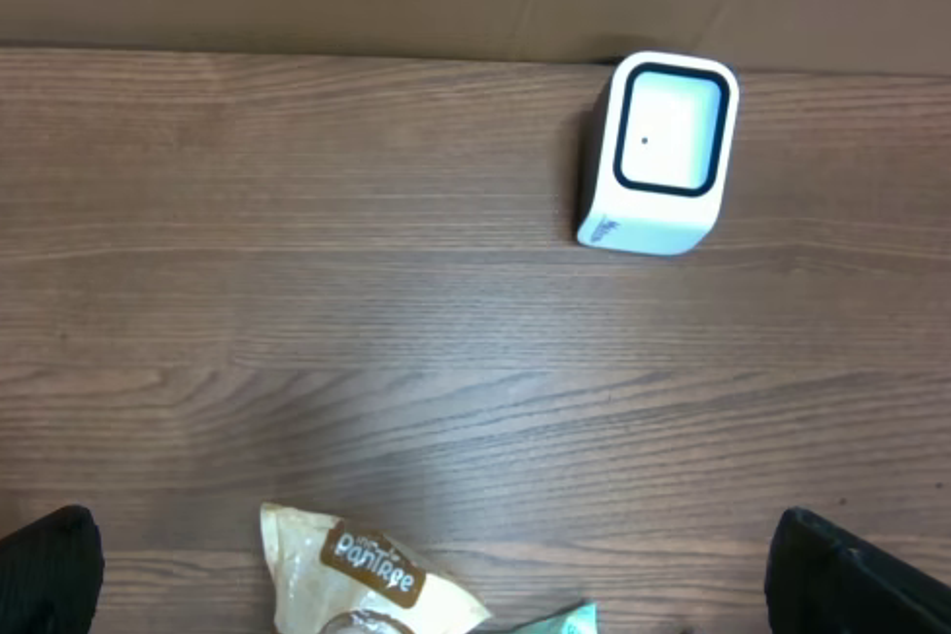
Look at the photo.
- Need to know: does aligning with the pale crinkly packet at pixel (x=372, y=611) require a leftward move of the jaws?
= Yes.
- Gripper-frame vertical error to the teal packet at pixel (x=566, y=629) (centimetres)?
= down 28.7
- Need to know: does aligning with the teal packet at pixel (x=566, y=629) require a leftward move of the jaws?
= No.
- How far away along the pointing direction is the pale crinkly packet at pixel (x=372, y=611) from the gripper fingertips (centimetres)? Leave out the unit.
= 19.4
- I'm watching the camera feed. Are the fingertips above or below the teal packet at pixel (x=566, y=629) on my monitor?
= Above.
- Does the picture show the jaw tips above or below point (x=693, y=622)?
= Above.
